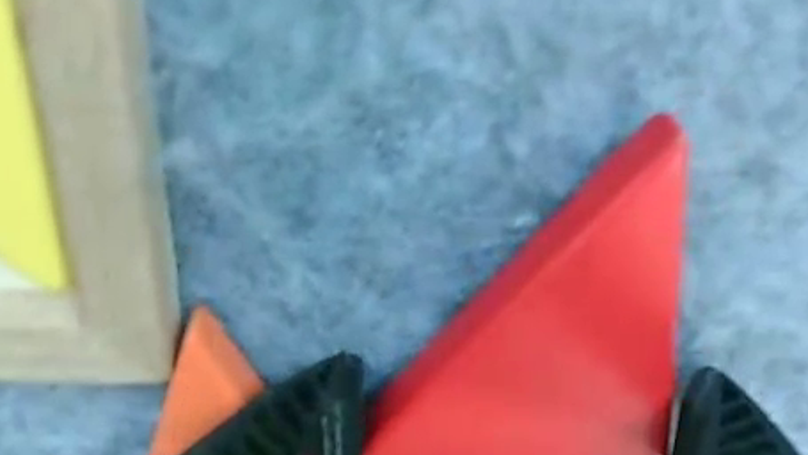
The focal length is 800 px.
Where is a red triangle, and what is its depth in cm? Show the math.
Pixel: (519, 434)
Edge pixels: (426, 348), (675, 365)
Apparent size = √((675 - 426)² + (365 - 348)²) = 250 px
Actual size ≈ 3.3 cm
Depth = focal length × actual size / apparent size = 800 × 3.3 / 250 = 10.6 cm
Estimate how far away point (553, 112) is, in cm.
9.4
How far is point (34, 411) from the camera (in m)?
0.12
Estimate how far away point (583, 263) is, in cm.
9.5
